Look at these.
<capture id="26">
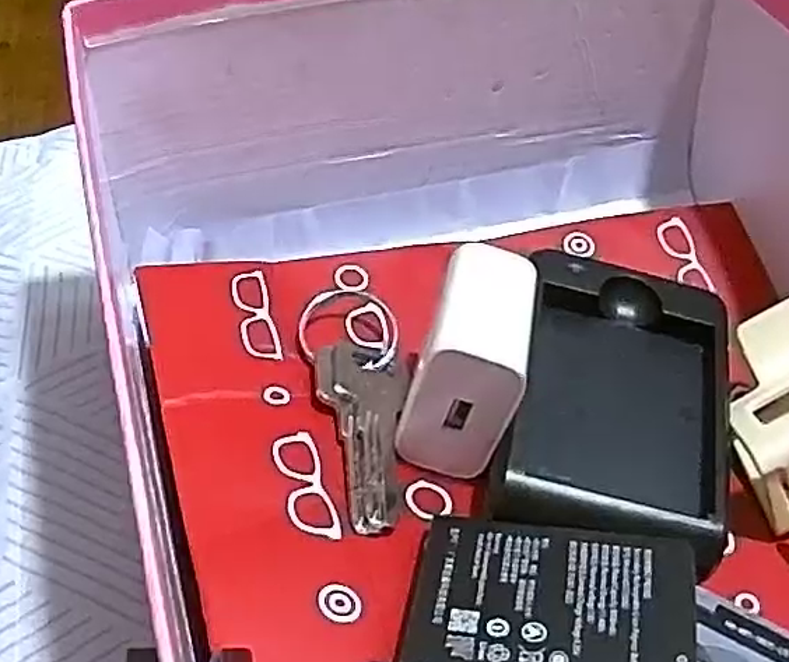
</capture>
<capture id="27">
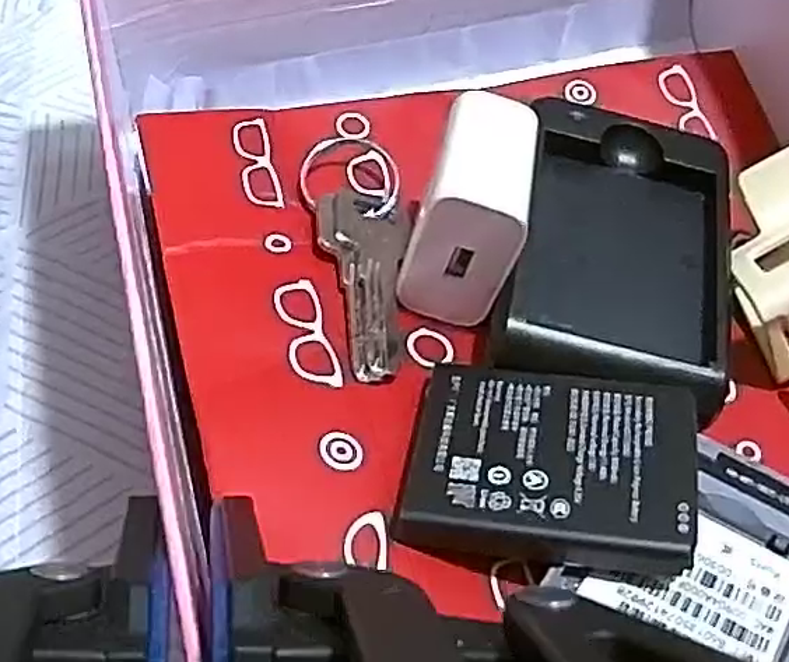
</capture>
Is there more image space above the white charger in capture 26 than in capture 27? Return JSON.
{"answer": "yes"}

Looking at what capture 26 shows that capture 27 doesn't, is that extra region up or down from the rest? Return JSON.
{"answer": "up"}

